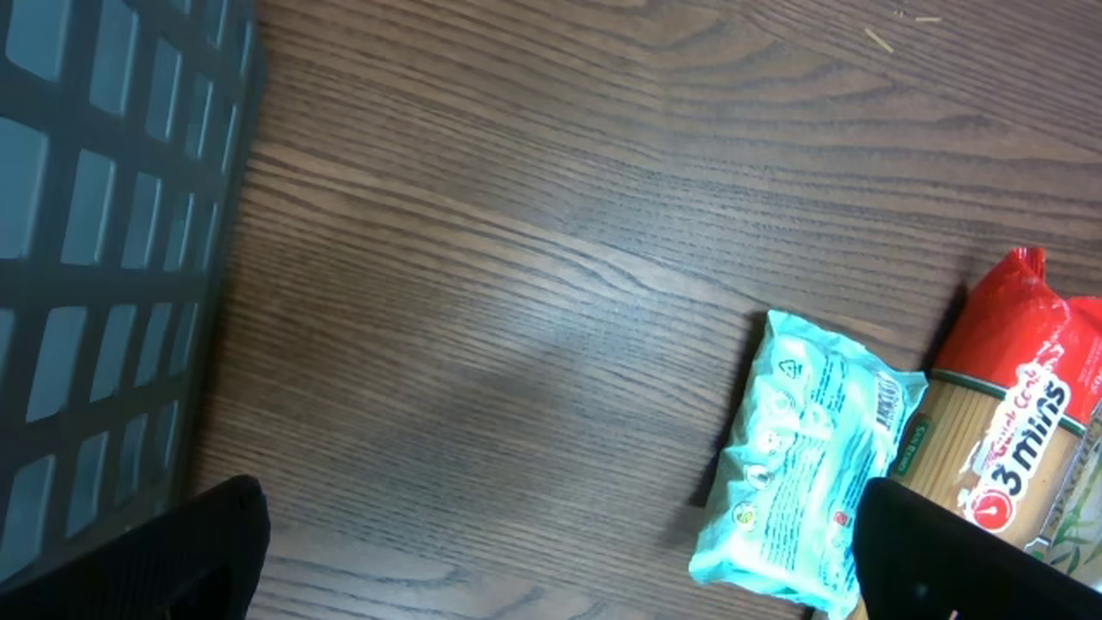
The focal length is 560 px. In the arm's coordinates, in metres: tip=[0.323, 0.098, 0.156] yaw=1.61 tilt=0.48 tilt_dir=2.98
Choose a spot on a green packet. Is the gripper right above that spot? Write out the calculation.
Green packet: at (829, 402)
Where the gripper would land: (514, 386)
Gap right in the picture ~ 0.139 m
Gap up in the picture ~ -0.003 m
Picture right, in the arm's axes = (cos(yaw), sin(yaw)) = (cos(1.61), sin(1.61)) = (-0.039, 0.999)
Picture up, in the arm's axes = (-sin(yaw), cos(yaw)) = (-0.999, -0.039)
Move = gap right * picture right + gap up * picture up = 0.139 * (-0.039, 0.999) + (-0.003) * (-0.999, -0.039) = (-0.002, 0.139) m
Goal = tip + move = (0.323, 0.098) + (-0.002, 0.139) = (0.321, 0.237) m
Length of the move = sqrt((-0.002)**2 + 0.139**2) = 0.139 m
Lined up (within 0.02 m)? 0.139 >= 0.02, so no
